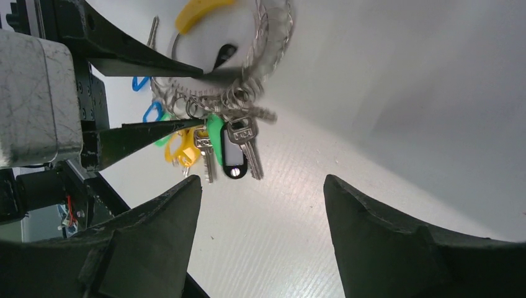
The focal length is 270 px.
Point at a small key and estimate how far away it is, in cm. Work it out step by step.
Location: (242, 136)
Opposite edges: (239, 118), (254, 178)
Size in pixels = √((254 - 239)² + (178 - 118)²) = 62 px
Physical size ≈ 5.1 cm
Depth = focal length × physical size / size in pixels = 270 × 5.1 / 62 = 22.2 cm
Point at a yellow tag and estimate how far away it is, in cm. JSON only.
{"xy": [185, 21], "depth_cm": 24.5}
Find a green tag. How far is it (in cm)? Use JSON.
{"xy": [214, 121], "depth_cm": 23.0}
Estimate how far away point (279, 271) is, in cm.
22.3
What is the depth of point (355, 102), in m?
0.167
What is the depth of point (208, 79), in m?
0.236
